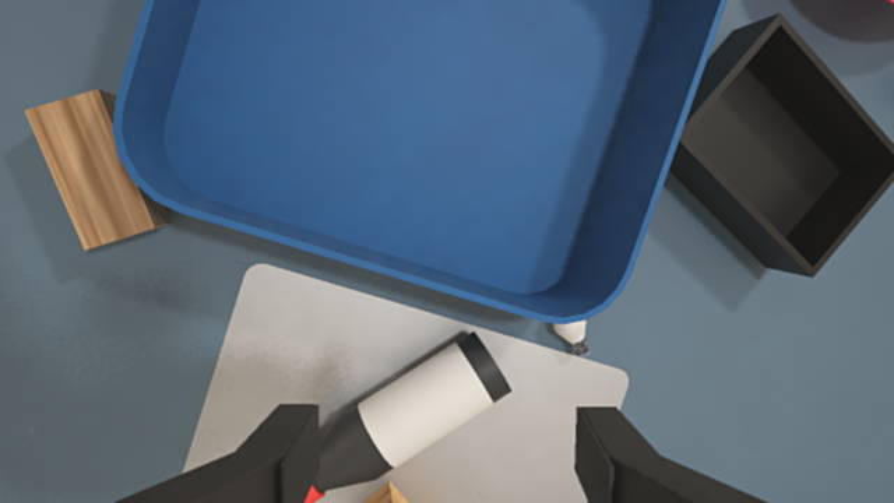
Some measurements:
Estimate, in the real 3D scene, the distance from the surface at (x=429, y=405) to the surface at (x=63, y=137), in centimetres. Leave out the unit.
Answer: 26.9
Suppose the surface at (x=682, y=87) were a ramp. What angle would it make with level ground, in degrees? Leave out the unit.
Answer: 89
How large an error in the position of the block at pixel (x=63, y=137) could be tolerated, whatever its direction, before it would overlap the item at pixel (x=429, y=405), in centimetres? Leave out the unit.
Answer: 16.8
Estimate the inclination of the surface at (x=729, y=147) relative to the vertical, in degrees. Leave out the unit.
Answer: 90
